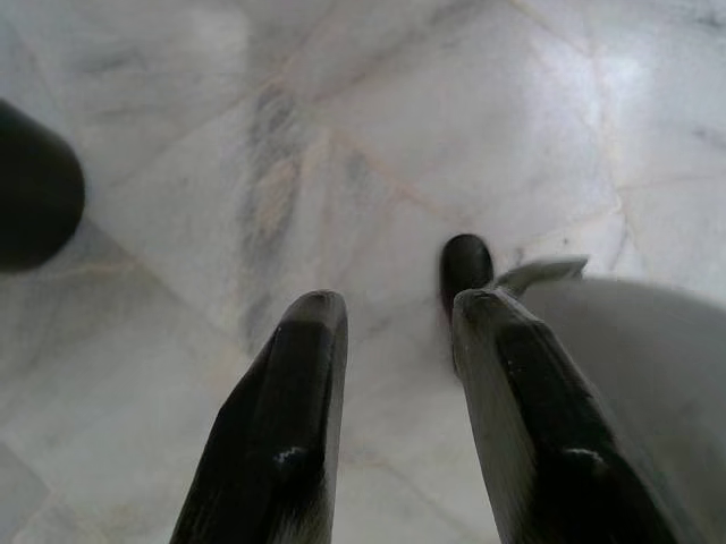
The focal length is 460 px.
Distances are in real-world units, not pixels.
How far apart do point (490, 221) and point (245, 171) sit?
350mm

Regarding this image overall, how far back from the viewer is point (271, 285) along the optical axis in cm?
66.1

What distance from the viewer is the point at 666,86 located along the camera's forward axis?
618 millimetres

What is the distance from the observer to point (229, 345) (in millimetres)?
664

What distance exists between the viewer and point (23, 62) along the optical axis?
0.73m

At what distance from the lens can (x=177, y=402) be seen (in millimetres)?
671

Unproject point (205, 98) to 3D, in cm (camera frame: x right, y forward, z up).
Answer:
(-23.5, 67.4, 24.9)

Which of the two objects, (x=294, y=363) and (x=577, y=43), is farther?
(x=577, y=43)

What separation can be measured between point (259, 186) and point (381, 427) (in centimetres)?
37.7

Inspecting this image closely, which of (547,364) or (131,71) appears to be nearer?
(547,364)

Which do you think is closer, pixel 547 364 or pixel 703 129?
pixel 547 364

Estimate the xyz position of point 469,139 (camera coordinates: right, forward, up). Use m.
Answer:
(0.136, 0.638, 0.178)

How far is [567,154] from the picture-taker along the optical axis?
24.68 inches

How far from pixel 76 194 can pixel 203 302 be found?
0.797 ft

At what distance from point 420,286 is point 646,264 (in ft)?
0.97

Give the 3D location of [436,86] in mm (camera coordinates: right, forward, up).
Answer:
(92, 643, 252)

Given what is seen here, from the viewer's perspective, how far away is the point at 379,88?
650 millimetres

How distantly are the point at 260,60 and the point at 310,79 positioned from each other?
79 millimetres

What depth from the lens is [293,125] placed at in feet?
2.17

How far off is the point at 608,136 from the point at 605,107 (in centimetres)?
4.0

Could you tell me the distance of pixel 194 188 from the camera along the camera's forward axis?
674 millimetres
